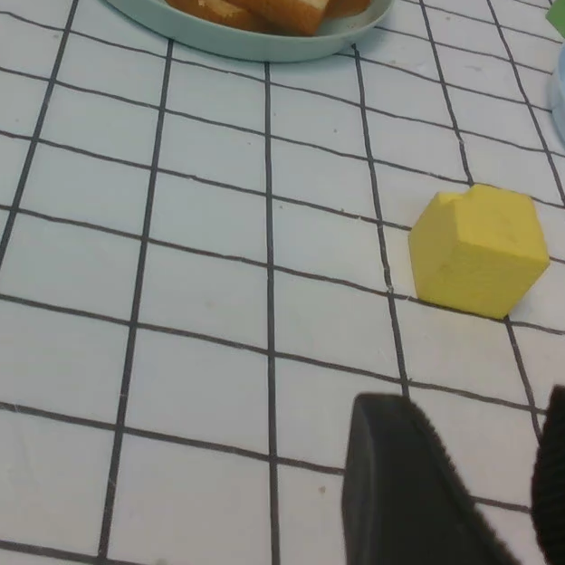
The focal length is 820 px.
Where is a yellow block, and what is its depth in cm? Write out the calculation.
Position in the image: (475, 249)
Opposite edges: (410, 232), (548, 266)
Size in pixels = √((548 − 410)² + (266 − 232)²) = 142 px
True size ≈ 5.1 cm
Distance = focal length × true size ÷ size in pixels = 820 × 5.1 ÷ 142 = 29.5 cm
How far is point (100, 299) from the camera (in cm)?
26.5
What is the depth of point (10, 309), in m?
0.253
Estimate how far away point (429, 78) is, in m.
0.420
